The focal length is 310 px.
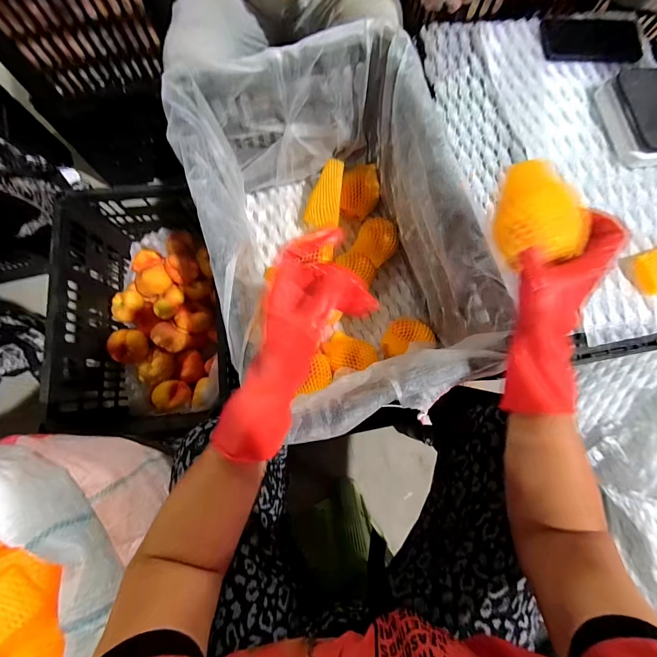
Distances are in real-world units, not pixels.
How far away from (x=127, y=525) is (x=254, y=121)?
23.65 inches

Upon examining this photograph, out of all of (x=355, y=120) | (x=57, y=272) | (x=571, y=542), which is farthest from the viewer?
(x=57, y=272)

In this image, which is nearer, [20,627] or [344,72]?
[20,627]

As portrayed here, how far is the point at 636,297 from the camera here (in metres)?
0.435

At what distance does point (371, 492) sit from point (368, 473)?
4.4 cm

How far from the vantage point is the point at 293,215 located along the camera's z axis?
664mm

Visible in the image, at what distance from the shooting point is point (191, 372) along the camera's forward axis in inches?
30.20

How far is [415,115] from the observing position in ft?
1.379

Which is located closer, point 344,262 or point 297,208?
point 344,262

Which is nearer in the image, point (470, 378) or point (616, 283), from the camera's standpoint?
point (470, 378)

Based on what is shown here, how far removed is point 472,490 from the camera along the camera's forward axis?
14.94 inches

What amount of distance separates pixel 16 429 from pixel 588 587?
125.0 centimetres

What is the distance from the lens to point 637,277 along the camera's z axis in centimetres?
43.6

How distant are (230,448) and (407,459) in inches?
26.61

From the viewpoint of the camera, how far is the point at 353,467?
82.2cm

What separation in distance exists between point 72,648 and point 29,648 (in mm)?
115

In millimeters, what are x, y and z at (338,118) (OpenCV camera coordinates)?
(17, -346, 506)

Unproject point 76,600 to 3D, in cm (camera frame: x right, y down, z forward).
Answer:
(-22.4, 24.1, 27.3)

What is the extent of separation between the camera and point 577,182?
0.471m

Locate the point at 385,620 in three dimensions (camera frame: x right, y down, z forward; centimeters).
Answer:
(5.3, 27.1, 28.6)

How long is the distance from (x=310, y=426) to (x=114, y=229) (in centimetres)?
79.8

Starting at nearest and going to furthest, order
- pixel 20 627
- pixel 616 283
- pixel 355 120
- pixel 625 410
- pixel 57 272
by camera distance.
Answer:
pixel 20 627, pixel 616 283, pixel 355 120, pixel 57 272, pixel 625 410

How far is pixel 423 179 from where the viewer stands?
0.434 m
